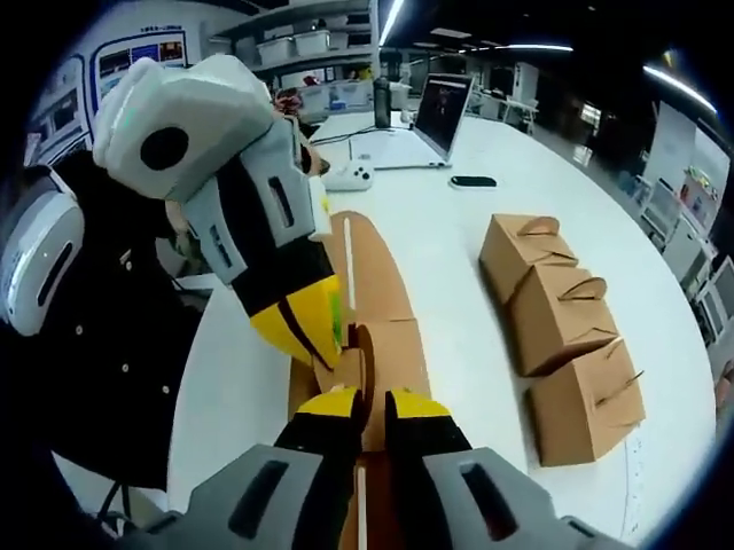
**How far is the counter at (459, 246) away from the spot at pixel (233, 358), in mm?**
354 millimetres

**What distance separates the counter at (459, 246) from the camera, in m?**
0.358 metres

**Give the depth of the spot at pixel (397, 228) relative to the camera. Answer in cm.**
39.5 centimetres

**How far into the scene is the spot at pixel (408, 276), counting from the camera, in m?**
0.322 metres

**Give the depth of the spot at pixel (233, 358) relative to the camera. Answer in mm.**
245 millimetres

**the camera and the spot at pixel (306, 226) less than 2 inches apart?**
No

